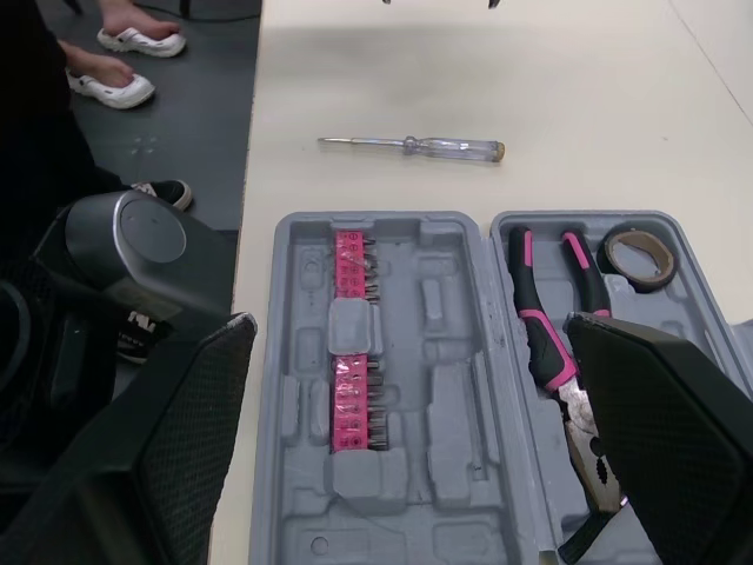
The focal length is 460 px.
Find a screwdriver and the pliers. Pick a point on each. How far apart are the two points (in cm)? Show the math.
Screwdriver: at (445, 147), depth ~ 33.2 cm
Pliers: at (553, 367), depth ~ 23.4 cm
Difference across the image ~ 14.8 cm
Depth difference = 33.2 - 23.4 = 9.8 cm
Straight-line distance = sqrt(difference across the image**2 + depth difference**2) = sqrt(14.8**2 + 9.8**2) = 17.8 cm
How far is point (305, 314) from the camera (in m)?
0.260
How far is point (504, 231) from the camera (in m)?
0.284
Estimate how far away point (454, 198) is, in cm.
31.4
